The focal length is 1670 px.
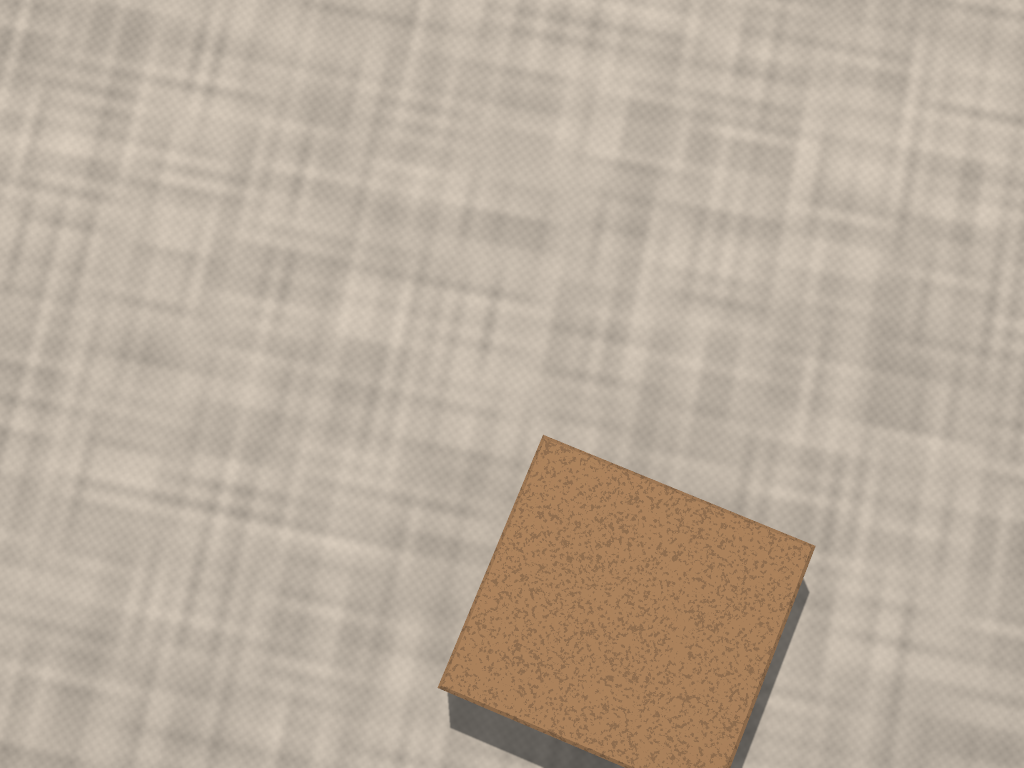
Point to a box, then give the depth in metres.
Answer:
(626, 615), 0.349 metres

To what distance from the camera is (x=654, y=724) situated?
34.5 cm

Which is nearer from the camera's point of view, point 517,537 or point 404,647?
point 517,537

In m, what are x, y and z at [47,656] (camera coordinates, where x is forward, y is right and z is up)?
(0.383, -0.107, -0.063)

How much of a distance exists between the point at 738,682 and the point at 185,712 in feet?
0.416

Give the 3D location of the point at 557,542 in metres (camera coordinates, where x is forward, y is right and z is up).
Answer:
(0.353, 0.010, -0.034)

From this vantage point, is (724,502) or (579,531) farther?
(724,502)

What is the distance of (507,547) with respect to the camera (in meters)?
0.353

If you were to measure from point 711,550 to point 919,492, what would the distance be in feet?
0.205

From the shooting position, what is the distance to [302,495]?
388 millimetres

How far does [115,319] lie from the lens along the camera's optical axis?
0.397m

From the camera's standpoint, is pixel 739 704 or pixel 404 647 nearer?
pixel 739 704

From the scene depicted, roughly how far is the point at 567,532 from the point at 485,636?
1.09 inches

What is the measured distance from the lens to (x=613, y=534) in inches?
13.88

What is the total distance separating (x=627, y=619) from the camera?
0.349 meters

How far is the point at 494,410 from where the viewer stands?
1.282ft

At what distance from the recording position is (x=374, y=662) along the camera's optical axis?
381 mm

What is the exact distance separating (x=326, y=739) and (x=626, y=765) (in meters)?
0.074
